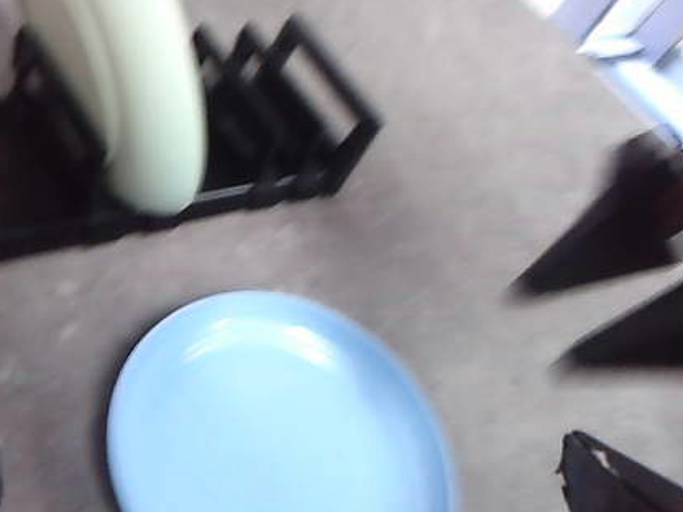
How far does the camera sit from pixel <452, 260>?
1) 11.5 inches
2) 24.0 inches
2)
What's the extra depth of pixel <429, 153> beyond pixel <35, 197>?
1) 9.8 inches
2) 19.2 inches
1)
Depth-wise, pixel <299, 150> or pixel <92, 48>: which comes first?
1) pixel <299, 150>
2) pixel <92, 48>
2)
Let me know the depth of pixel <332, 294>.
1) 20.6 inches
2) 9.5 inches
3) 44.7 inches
1)
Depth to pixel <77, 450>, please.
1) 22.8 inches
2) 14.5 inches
2)
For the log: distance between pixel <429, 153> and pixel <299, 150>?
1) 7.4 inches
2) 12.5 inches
1)
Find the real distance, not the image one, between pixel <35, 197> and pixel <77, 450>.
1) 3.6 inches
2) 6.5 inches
2)
